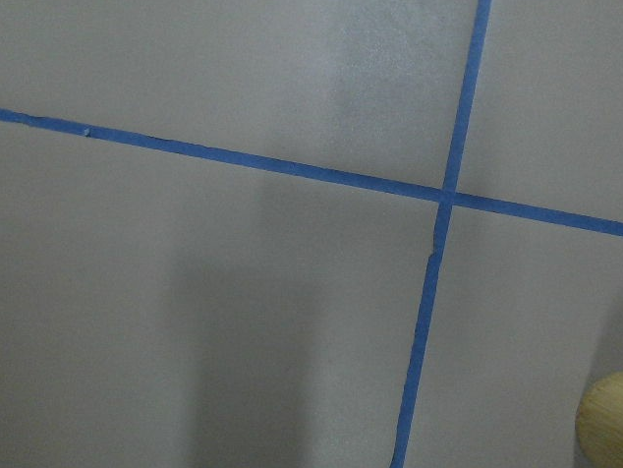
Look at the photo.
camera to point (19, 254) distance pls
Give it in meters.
0.365 meters

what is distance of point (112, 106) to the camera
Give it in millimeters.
365 millimeters

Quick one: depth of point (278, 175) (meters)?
0.356 meters

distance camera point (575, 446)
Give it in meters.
0.335 meters

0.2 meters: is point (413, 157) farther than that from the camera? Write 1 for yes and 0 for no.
1

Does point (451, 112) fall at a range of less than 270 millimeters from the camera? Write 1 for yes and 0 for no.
0

